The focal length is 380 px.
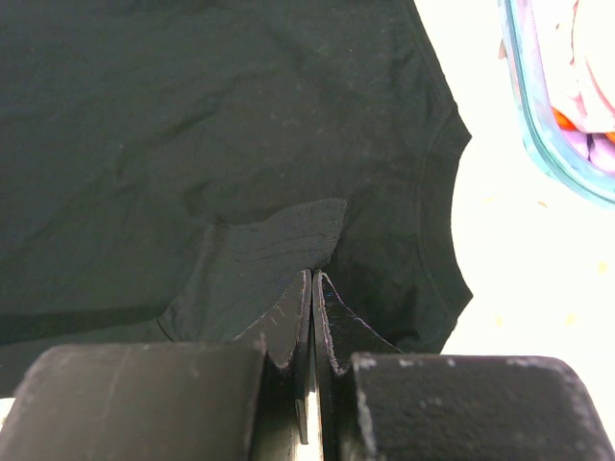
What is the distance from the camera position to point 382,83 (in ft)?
1.08

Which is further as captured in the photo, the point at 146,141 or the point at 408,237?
the point at 146,141

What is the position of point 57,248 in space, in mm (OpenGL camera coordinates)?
(-246, -11, -356)

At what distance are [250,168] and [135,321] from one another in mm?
173

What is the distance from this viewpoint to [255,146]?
34.0 centimetres

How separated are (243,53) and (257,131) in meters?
0.08

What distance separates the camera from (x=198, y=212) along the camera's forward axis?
1.121 ft

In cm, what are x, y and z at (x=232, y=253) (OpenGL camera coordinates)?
(-7.4, -1.5, -33.6)

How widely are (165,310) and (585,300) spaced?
35.0 cm

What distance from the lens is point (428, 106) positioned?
1.059ft

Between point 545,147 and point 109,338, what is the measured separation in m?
0.38

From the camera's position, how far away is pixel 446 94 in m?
0.32

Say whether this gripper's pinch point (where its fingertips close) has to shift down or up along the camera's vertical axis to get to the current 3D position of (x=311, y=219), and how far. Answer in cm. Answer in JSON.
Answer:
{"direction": "up", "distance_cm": 3.3}

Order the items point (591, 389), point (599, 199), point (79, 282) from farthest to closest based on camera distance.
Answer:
1. point (79, 282)
2. point (591, 389)
3. point (599, 199)

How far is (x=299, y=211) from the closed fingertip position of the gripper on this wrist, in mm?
186

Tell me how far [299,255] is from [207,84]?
18.3cm

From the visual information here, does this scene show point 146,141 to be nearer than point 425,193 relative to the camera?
No

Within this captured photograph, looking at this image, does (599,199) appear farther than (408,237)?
No

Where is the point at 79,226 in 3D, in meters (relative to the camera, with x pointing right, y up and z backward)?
(-0.224, 0.010, -0.355)

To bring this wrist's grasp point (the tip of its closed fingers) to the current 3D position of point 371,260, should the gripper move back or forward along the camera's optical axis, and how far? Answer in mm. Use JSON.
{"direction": "forward", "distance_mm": 169}

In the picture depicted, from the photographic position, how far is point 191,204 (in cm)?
34.3

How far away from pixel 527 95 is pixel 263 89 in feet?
0.71

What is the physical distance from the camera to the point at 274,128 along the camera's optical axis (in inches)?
13.35

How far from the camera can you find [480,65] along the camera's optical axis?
322mm

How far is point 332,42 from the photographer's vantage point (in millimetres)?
339

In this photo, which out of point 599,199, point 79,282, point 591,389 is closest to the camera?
point 599,199

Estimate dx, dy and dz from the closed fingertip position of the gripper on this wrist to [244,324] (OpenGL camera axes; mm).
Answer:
(-59, -57, -174)
